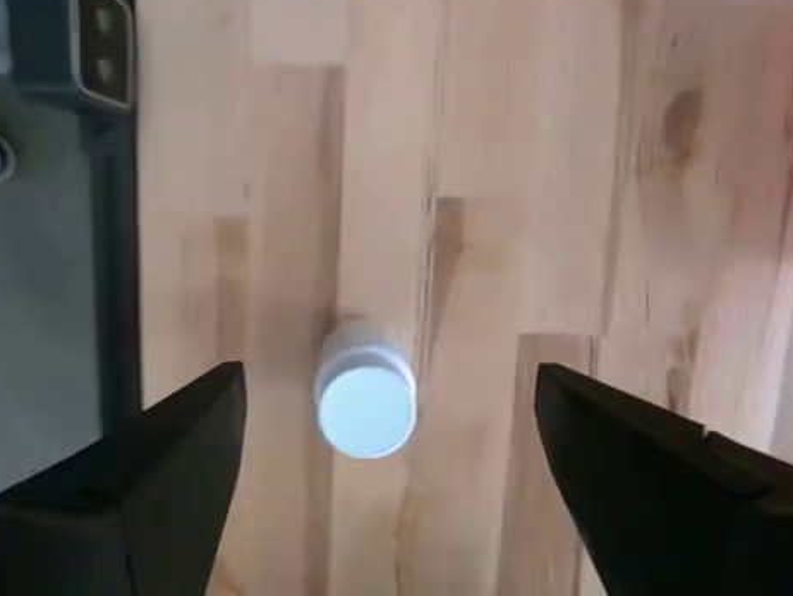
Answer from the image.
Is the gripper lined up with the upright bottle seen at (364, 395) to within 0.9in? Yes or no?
no

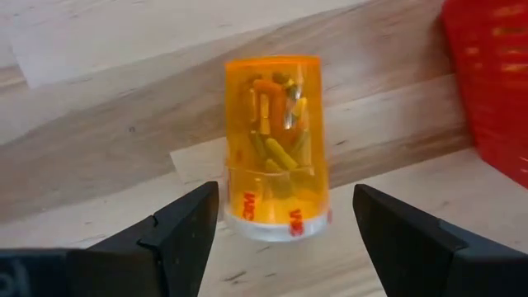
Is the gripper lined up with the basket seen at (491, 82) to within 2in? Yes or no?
no

